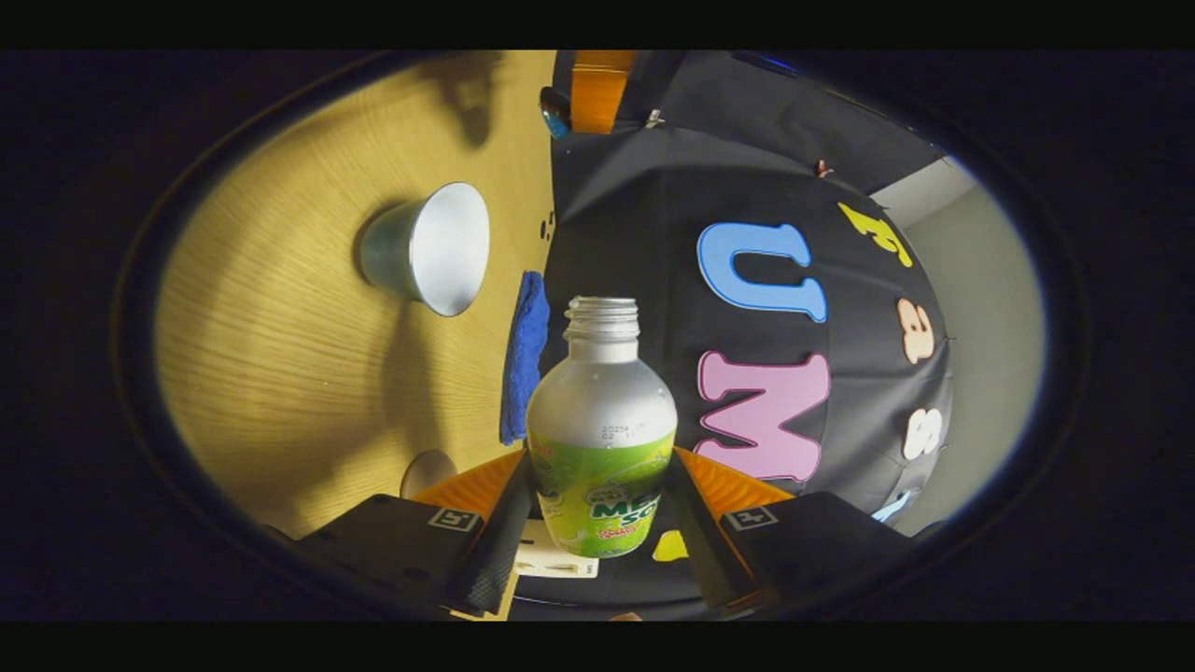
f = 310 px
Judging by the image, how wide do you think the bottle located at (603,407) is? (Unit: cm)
5.8cm.
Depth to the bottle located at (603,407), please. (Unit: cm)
10.6cm.
